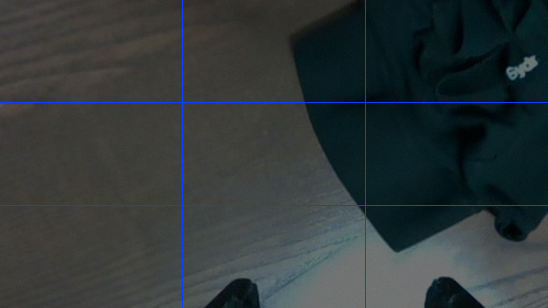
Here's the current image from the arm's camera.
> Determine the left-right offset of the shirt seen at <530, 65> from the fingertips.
129 mm to the right
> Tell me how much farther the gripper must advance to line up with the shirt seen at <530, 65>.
244 mm
